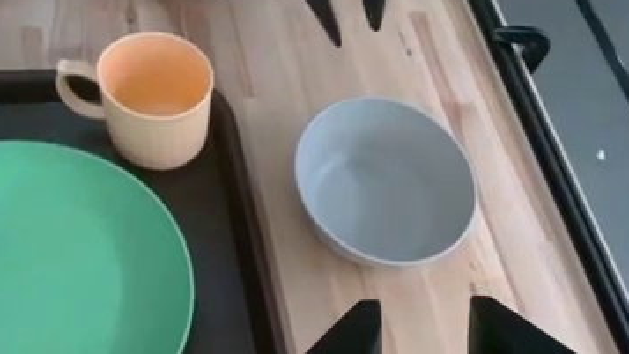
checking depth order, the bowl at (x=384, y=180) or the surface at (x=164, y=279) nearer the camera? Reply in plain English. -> Comparing how far the bowl at (x=384, y=180) and the surface at (x=164, y=279) are from the camera, the nearer is the surface at (x=164, y=279).
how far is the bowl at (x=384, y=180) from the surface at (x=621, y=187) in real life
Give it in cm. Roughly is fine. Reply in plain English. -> In the real scene, the surface at (x=621, y=187) and the bowl at (x=384, y=180) are separated by 159 cm, point to point.
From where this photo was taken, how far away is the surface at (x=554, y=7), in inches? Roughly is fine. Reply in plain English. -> The surface at (x=554, y=7) has a depth from the camera of 89 in.
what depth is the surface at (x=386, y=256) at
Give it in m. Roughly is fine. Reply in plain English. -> Looking through the camera, the surface at (x=386, y=256) is about 0.53 m away.
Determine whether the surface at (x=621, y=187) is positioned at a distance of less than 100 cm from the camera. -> no
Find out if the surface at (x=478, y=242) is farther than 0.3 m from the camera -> yes
